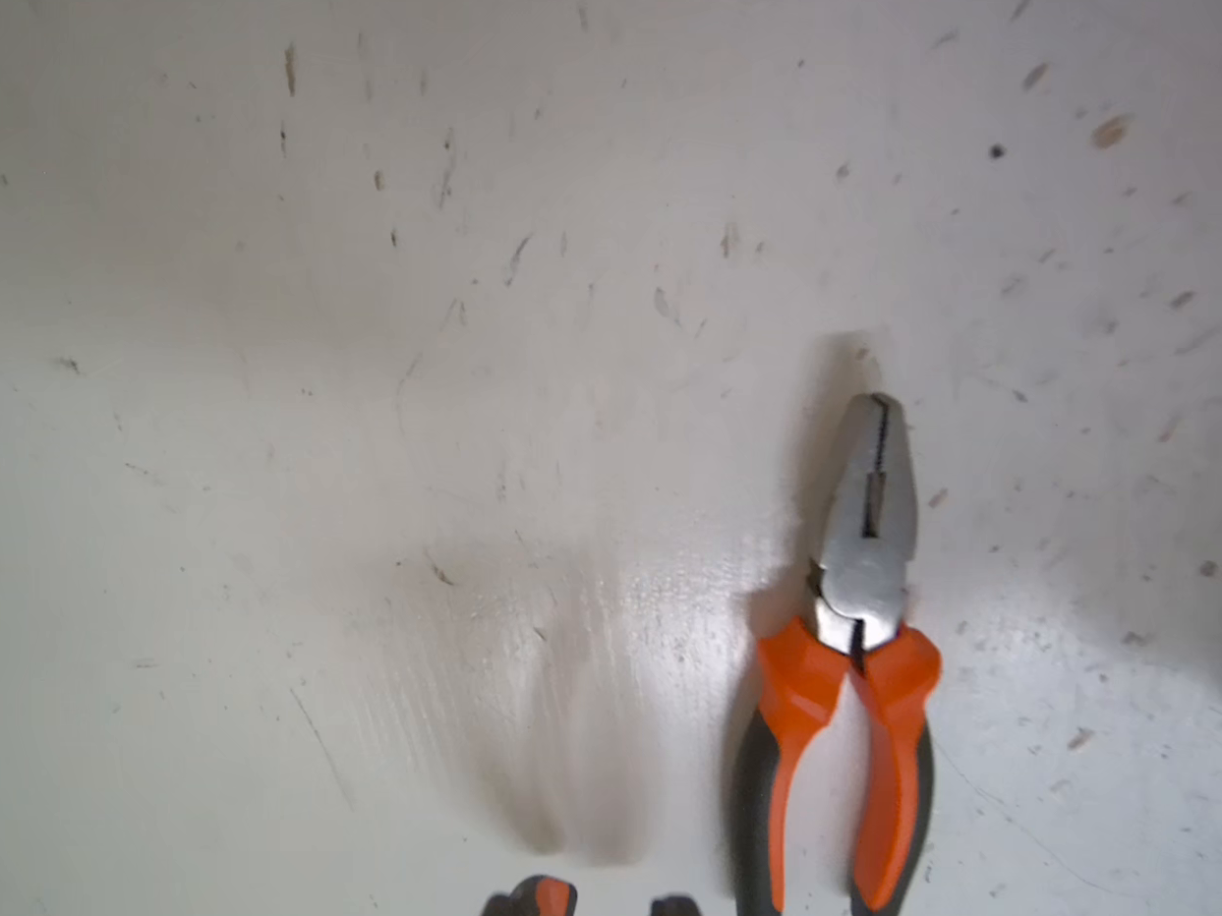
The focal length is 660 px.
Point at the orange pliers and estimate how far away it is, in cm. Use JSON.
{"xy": [853, 640], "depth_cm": 16.6}
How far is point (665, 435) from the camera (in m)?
0.16
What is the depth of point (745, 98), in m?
0.13
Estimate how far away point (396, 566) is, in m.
0.17
